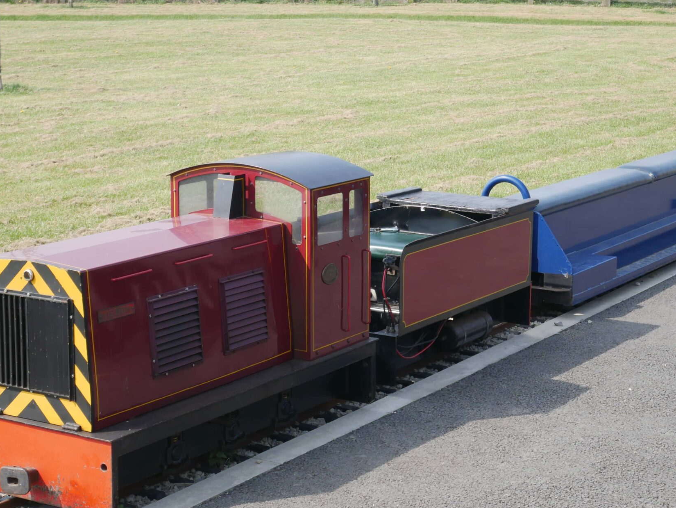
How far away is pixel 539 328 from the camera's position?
9497mm

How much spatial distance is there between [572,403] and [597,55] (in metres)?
21.5

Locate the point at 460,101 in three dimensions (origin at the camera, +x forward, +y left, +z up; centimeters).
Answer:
(2133, -237, 293)

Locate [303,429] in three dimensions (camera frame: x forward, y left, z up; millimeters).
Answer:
(7292, 228, -1150)

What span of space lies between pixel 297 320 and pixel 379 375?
49.9 inches

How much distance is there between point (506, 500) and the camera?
20.3 ft

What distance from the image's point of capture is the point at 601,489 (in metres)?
6.32

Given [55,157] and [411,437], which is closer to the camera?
[411,437]

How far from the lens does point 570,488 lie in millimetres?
6324

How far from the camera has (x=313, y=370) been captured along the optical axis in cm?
709

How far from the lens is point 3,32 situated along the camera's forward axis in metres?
29.9

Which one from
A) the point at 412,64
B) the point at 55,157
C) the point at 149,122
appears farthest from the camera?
the point at 412,64

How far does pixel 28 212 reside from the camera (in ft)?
42.0

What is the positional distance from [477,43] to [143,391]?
2513 cm

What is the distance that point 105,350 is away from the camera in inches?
234

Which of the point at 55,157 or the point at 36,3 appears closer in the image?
the point at 55,157

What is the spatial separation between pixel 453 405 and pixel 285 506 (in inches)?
75.4

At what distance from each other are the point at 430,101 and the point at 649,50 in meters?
9.99

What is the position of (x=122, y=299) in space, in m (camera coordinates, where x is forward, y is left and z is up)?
(6.02, 1.17, -0.25)

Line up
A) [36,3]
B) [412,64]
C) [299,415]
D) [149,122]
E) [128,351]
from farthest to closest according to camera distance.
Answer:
[36,3], [412,64], [149,122], [299,415], [128,351]

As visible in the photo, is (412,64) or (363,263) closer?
(363,263)

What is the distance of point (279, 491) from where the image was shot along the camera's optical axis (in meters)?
6.27

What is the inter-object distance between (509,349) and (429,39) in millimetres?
22457
